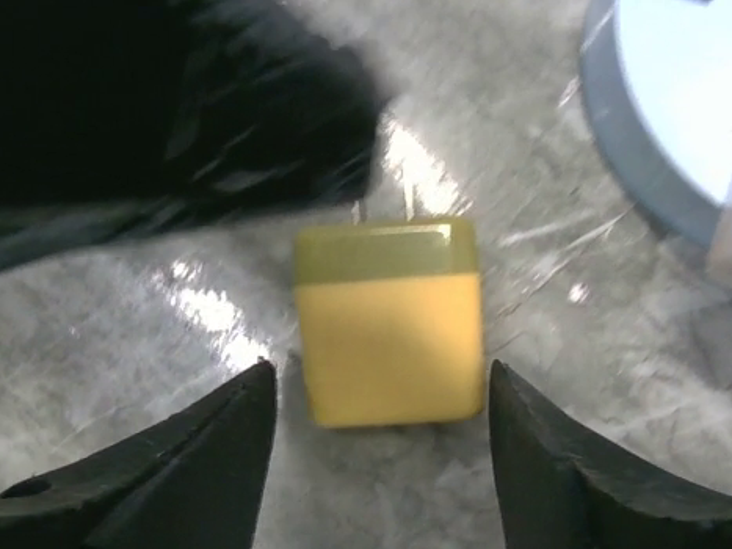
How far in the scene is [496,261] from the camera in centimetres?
15.7

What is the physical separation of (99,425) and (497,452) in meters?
0.106

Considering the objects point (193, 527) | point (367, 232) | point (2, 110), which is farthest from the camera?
point (367, 232)

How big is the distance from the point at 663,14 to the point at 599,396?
3.50 inches

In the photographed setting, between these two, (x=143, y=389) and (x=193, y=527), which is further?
(x=143, y=389)

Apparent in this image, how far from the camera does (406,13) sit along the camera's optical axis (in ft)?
0.537

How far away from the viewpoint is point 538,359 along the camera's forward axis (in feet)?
0.508

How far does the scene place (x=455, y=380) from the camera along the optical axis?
0.131 m

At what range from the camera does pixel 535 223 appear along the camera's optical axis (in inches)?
6.18

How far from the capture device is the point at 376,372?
0.436 ft

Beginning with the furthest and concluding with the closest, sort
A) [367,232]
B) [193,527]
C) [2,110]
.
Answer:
[367,232] → [193,527] → [2,110]

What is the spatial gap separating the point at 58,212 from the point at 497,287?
0.404 feet

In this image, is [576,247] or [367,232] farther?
[576,247]

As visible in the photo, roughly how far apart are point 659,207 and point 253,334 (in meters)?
0.107

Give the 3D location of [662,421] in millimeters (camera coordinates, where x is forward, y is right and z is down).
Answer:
(150, 75, 37)

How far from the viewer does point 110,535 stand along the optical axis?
7.0 cm

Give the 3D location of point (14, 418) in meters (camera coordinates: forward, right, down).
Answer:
(0.170, -0.095, 0.039)

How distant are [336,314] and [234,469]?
0.038m

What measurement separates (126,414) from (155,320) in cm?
2.6

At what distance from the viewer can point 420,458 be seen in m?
0.157

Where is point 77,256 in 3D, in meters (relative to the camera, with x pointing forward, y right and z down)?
(0.170, -0.077, -0.005)

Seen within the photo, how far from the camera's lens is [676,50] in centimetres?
12.7
